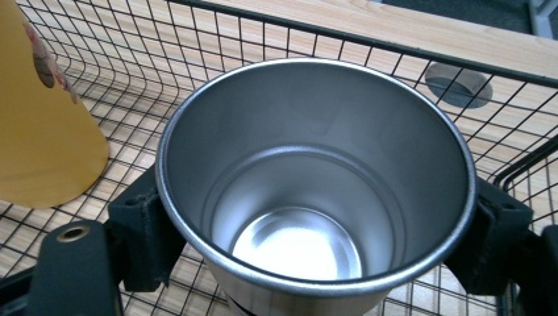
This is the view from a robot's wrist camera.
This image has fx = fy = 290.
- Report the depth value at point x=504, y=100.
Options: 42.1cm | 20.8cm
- 20.8cm
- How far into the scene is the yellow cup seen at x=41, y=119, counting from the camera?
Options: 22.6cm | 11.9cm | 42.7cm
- 11.9cm
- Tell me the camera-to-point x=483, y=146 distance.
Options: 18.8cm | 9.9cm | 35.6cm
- 18.8cm
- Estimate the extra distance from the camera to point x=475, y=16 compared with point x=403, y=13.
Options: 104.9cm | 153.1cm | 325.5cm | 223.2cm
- 104.9cm
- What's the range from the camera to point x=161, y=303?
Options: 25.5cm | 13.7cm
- 13.7cm
